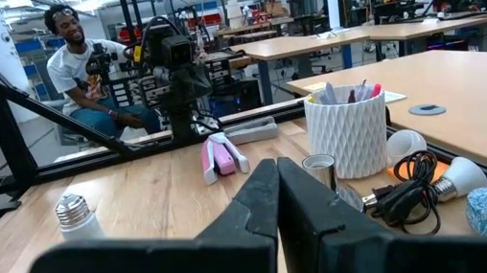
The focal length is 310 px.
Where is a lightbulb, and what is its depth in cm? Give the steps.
Location: (464, 177)
Edge pixels: (451, 162), (464, 194)
Size in the image = √((464 - 451)² + (194 - 162)²) = 35 px
Actual size ≈ 4.0 cm
Distance from the camera = focal length × actual size / size in the image = 310 × 4.0 / 35 = 35.4 cm
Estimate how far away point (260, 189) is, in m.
0.079
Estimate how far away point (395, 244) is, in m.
0.035
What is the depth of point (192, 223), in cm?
44.0
